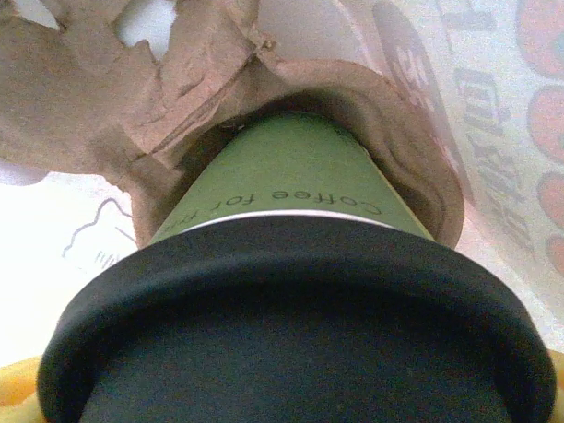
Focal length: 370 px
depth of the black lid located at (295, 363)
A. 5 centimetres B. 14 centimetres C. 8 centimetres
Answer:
A.
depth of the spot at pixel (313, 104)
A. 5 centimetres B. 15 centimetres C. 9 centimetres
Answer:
B.
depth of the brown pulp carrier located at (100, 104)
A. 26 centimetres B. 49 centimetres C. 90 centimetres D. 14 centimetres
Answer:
D.
